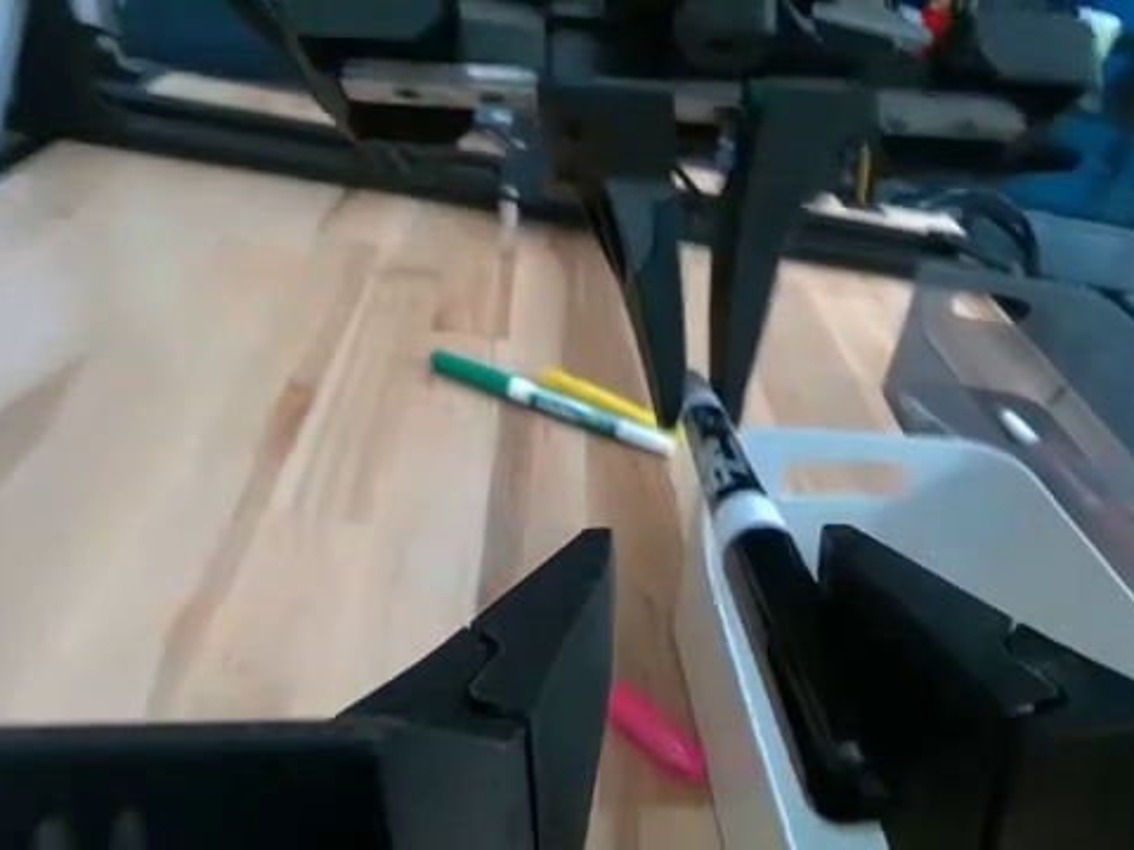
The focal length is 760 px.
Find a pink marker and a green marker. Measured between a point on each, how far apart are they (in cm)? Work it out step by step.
Pink marker: at (634, 711), depth ≈ 26.4 cm
Green marker: at (457, 367), depth ≈ 40.3 cm
Offset across the image ≈ 16.2 cm
Depth offset = 40.3 - 26.4 = 13.9 cm
Distance = √(offset across the image² + depth offset²) = √(16.2² + 13.9²) = 21.3 cm
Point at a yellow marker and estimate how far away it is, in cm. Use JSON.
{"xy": [556, 378], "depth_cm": 40.7}
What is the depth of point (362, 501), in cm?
32.2
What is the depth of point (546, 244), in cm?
55.8
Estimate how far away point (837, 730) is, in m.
0.079
